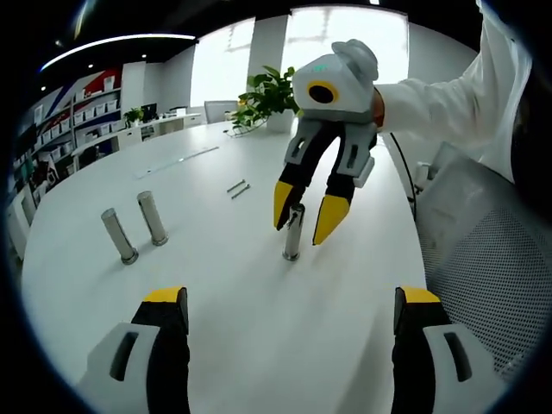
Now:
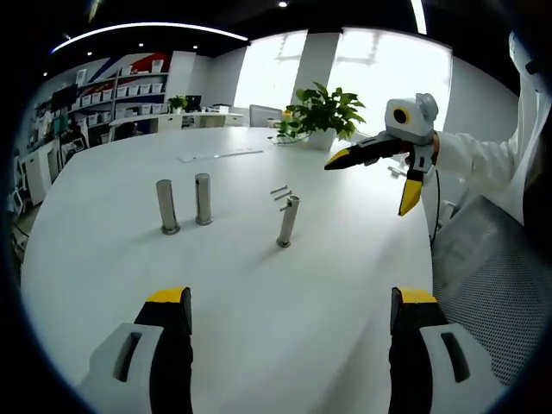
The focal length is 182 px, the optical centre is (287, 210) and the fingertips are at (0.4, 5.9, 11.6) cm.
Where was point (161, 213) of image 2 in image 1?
[115, 244]
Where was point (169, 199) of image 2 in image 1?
[117, 228]
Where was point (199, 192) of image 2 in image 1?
[146, 213]
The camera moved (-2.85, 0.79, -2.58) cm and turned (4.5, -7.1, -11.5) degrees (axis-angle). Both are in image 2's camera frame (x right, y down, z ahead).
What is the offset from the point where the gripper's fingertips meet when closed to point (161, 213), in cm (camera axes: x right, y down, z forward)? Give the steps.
Same point in image 1: (115, 244)
Lens distortion: too large to triangulate
Depth by eye ≈ 18.0 cm
Right of the camera ≈ -15.0 cm
Down from the camera ≈ 0.4 cm
From the fingertips = (right, down, depth) - fingertips = (-15.0, 0.4, 18.0) - (0.4, 5.9, 11.6) = (-15.4, -5.5, 6.4) cm
Between the fingers? no
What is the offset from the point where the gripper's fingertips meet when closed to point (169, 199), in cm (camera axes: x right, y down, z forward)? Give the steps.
Same point in image 1: (117, 228)
Lens distortion: too large to triangulate
Depth by eye ≈ 17.7 cm
Right of the camera ≈ -13.5 cm
Down from the camera ≈ -1.3 cm
From the fingertips = (right, down, depth) - fingertips = (-13.5, -1.3, 17.7) - (0.4, 5.9, 11.6) = (-13.9, -7.2, 6.1) cm
Between the fingers? no
